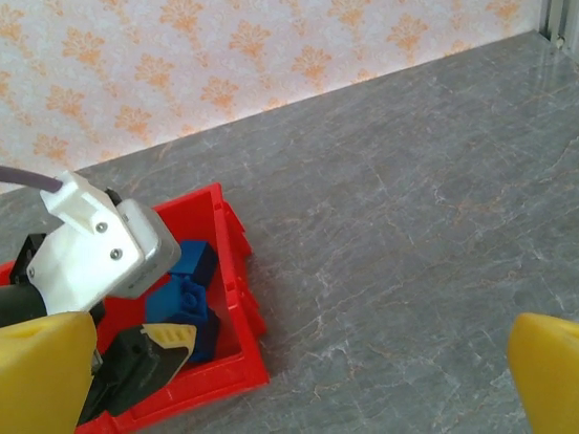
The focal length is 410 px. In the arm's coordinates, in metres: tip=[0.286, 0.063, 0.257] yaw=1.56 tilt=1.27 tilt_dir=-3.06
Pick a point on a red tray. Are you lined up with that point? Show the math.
Red tray: pixel (198, 216)
Where the gripper would land if lowered vertically: below the image
Error right in the image ≈ -0.163 m
Error up in the image ≈ 0.224 m
Image right, in the arm's axes = (cos(yaw), sin(yaw)) = (cos(1.56), sin(1.56)) = (0.011, 1.000)
Image up, in the arm's axes = (-sin(yaw), cos(yaw)) = (-1.000, 0.011)
Move = error right · image right + error up · image up = -0.163 · (0.011, 1.000) + 0.224 · (-1.000, 0.011) = (-0.226, -0.161) m
Goal = tip + move = (0.286, 0.063) + (-0.226, -0.161) = (0.060, -0.098) m
Length of the move = √((-0.226)² + (-0.161)²) = 0.277 m
Lined up (within 0.02 m)? 0.277 ≥ 0.02, so no
